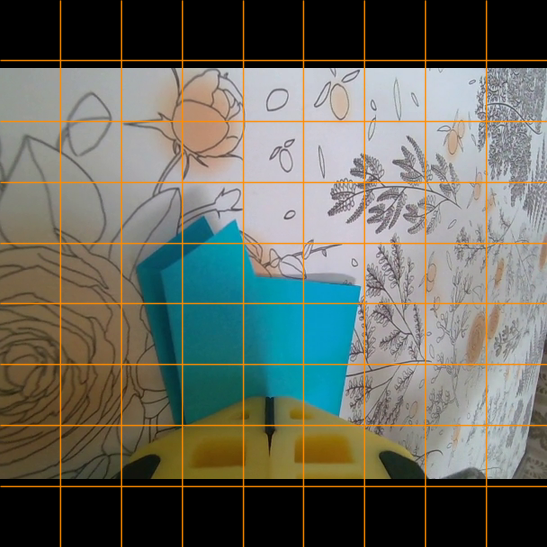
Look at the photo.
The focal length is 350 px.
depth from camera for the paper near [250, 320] 3.3 inches
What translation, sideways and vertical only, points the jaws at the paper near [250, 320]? 0.2 inches to the left, 1.1 inches up
